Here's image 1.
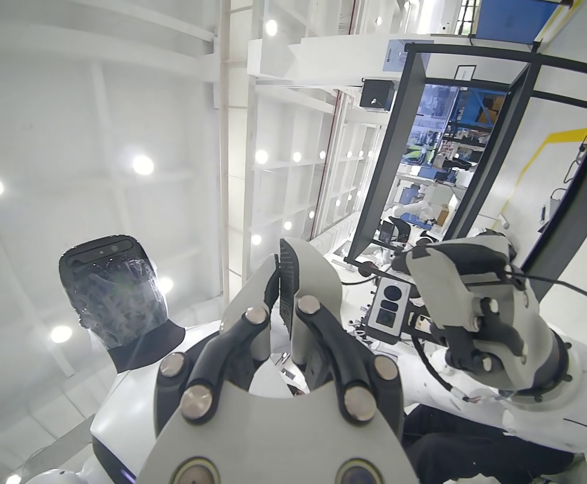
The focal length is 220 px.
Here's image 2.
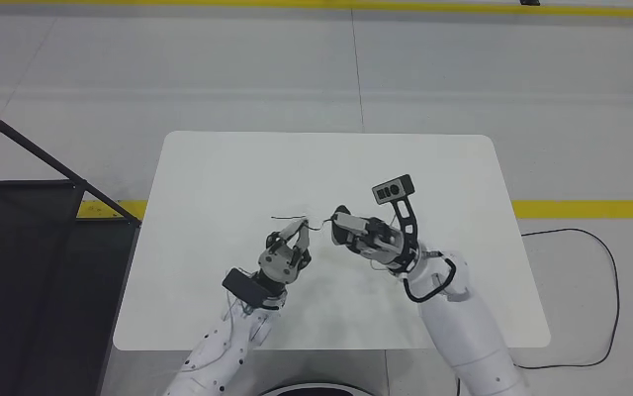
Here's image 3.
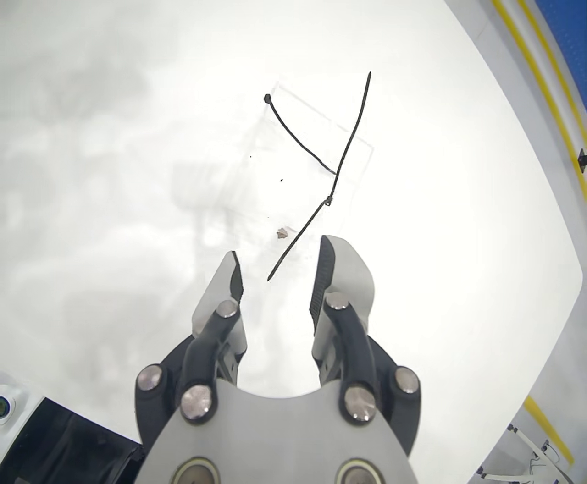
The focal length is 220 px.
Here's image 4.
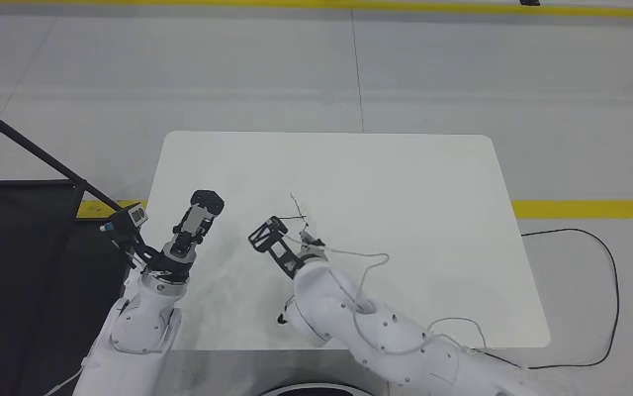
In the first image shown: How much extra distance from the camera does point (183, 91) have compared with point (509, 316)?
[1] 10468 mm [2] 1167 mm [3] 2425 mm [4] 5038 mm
[3]
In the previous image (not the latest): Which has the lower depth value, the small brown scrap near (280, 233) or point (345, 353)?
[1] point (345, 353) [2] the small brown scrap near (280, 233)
[1]
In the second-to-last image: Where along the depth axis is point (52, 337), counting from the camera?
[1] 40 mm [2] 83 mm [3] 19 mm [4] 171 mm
[4]
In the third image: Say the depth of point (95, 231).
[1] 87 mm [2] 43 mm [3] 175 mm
[3]
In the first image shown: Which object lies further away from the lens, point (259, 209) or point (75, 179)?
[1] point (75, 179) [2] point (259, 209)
[2]
